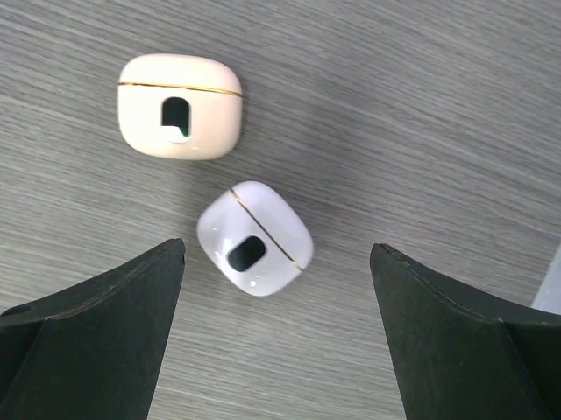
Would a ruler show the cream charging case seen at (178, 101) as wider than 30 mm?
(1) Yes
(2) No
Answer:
1
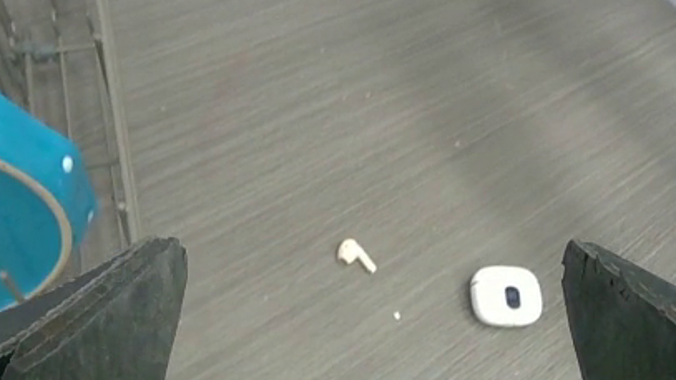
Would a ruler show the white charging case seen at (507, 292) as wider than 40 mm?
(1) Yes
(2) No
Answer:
1
